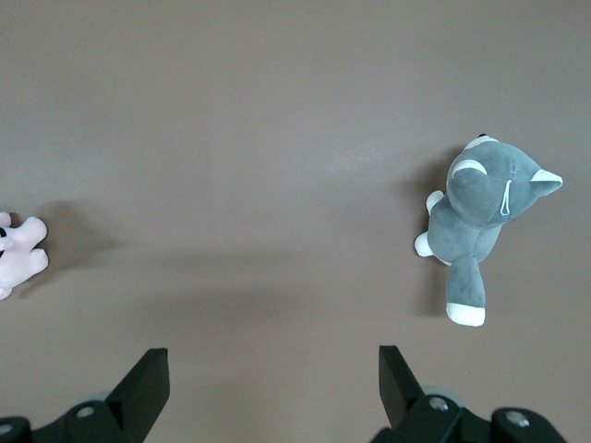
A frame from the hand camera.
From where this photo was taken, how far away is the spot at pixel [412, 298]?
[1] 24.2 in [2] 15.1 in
1
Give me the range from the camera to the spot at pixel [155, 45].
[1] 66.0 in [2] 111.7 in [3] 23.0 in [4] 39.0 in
3
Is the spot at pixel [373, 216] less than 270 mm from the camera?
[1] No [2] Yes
1
